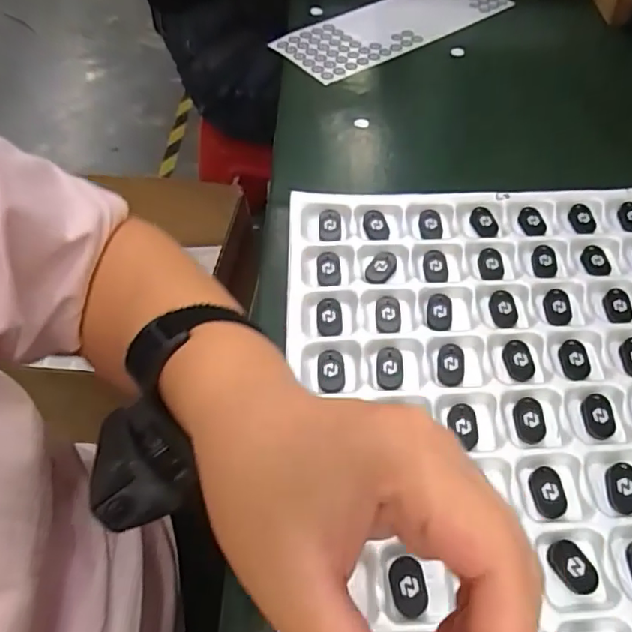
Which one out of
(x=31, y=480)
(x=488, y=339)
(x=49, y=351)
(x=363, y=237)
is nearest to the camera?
(x=31, y=480)

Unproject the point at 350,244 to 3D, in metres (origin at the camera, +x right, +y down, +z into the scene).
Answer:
(0.032, -0.054, 0.414)

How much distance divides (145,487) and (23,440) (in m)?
0.071

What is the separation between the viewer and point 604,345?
0.344 meters

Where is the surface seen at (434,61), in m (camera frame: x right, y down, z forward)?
(0.141, -0.287, 0.604)

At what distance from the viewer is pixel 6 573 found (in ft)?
0.761

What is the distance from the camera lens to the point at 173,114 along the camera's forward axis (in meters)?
1.897

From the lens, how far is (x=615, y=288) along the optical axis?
36.8 cm

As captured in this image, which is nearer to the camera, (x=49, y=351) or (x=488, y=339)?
(x=49, y=351)

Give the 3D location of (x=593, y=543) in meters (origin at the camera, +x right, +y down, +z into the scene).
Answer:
(0.155, 0.126, 0.271)

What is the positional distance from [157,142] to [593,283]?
1.790 m

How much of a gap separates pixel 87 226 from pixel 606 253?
357 millimetres

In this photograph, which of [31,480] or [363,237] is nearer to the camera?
[31,480]

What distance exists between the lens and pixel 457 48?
60.2 cm

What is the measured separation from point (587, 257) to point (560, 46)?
1.216 feet

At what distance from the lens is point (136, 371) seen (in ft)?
0.801

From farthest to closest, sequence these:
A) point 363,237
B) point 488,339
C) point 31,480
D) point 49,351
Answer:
point 363,237 → point 488,339 → point 49,351 → point 31,480

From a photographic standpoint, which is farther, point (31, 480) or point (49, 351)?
point (49, 351)

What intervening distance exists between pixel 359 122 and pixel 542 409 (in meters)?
0.340

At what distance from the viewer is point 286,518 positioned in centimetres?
14.5

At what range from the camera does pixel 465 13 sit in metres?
0.643

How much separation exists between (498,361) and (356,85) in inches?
14.80

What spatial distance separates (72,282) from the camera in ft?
0.927
